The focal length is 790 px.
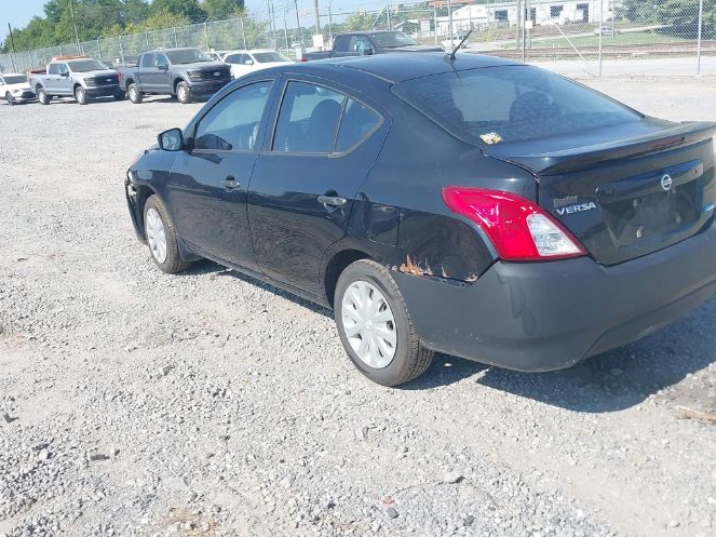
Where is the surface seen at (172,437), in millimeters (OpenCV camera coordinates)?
(-921, 834, 3913)

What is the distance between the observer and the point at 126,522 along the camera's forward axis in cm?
325

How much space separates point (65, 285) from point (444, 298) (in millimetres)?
3973

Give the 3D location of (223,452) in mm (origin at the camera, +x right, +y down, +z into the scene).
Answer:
(-640, 869, 3746)

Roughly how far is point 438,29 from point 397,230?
30600 millimetres

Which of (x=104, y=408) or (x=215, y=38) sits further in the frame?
(x=215, y=38)

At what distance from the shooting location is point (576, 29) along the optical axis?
26077 millimetres

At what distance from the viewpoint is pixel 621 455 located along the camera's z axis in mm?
3465

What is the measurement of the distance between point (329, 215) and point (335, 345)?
3.21 ft

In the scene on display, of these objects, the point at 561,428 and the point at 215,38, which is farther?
the point at 215,38

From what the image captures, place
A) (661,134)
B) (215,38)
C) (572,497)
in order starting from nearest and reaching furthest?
(572,497), (661,134), (215,38)

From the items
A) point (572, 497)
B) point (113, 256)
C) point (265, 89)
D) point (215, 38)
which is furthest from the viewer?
point (215, 38)

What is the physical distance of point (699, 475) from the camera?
3.28 metres

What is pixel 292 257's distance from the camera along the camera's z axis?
4664 mm

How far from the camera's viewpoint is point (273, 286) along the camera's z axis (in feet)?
17.9

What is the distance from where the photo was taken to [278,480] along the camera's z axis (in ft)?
11.4

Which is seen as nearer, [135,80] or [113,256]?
[113,256]

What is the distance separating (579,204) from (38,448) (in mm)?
2827

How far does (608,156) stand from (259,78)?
2541 mm

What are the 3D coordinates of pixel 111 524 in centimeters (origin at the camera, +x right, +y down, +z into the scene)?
(-101, 105, 324)

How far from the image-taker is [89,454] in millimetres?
3797

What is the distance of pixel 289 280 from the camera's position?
4.79 m

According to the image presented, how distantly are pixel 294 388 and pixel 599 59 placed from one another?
19.1 m
